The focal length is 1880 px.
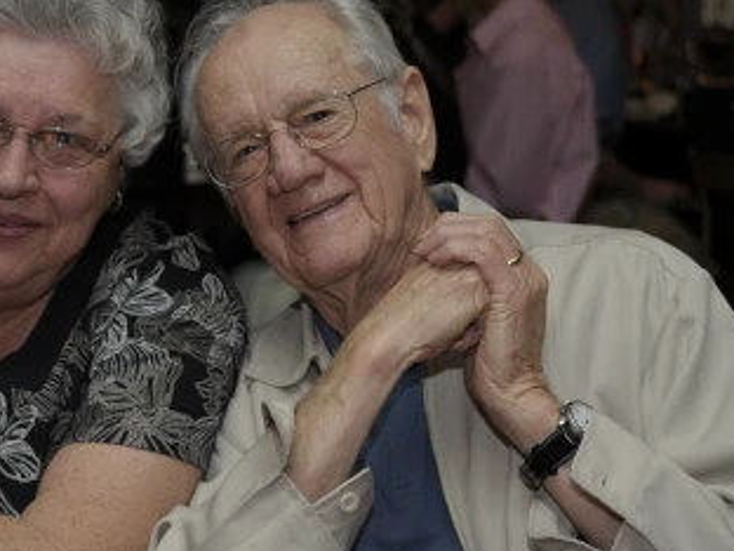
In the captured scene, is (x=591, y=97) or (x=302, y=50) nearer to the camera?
(x=302, y=50)

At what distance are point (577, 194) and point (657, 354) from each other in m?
2.75

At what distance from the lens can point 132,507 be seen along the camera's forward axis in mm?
1869

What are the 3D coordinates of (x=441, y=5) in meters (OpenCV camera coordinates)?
(0.19, -0.72, 5.07)

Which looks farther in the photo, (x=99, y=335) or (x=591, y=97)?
(x=591, y=97)

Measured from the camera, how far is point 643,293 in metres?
1.92

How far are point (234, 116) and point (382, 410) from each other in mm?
343

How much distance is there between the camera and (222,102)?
6.51 ft

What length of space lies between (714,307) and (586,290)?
4.9 inches

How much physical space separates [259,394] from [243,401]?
2cm

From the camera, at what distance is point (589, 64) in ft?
19.1

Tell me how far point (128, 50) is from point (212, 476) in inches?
18.5

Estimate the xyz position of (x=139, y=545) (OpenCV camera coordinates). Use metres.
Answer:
(-0.23, 0.27, 1.87)

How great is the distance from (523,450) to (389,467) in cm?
19

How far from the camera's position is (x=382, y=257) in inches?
78.0

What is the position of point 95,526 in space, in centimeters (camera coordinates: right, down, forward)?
(-27, 25, 184)

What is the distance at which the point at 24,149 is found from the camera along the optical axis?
1.99 metres

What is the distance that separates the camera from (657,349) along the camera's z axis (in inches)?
74.6

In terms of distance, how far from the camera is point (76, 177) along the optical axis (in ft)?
6.60

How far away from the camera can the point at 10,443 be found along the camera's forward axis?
1973mm

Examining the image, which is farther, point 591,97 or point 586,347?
point 591,97
